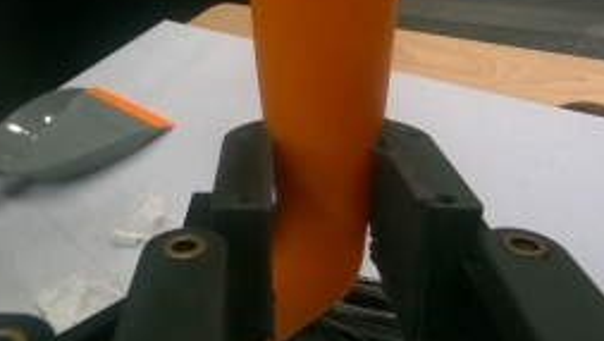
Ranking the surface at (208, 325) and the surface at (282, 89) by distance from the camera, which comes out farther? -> The surface at (282, 89)
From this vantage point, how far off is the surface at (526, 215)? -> 12.9 inches
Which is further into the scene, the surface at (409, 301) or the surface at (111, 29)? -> The surface at (111, 29)
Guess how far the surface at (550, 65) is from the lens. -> 18.2 inches
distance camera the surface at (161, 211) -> 16.1 inches
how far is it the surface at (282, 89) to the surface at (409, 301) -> 1.6 inches
